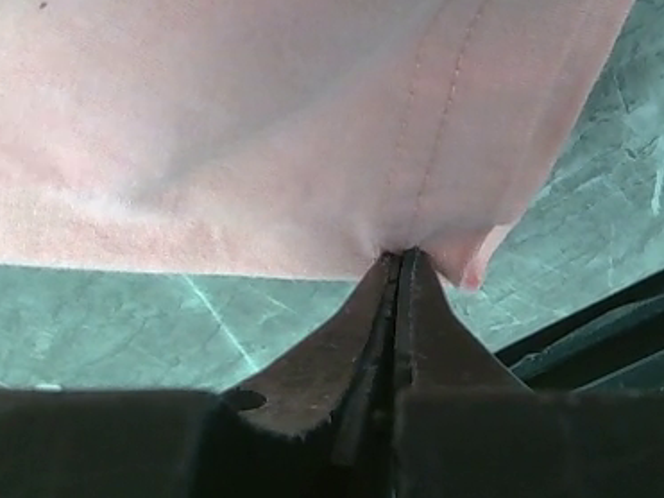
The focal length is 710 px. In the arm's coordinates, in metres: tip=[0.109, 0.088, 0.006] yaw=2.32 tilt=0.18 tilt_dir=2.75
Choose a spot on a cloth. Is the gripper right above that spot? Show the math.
Cloth: at (188, 15)
Where the gripper would land: (400, 259)
Gap right in the image ≈ -0.029 m
Gap up in the image ≈ 0.065 m
Image right, in the arm's axes = (cos(yaw), sin(yaw)) = (cos(2.32), sin(2.32)) = (-0.681, 0.732)
Image up, in the arm's axes = (-sin(yaw), cos(yaw)) = (-0.732, -0.681)
Move = gap right × image right + gap up × image up = -0.029 × (-0.681, 0.732) + 0.065 × (-0.732, -0.681) = (-0.028, -0.065) m
New position = tip + move = (0.109, 0.088) + (-0.028, -0.065) = (0.081, 0.023) m
Distance to move = √((-0.028)² + (-0.065)²) = 0.071 m
Lined up (within 0.02 m)? 0.071 ≥ 0.02, so no
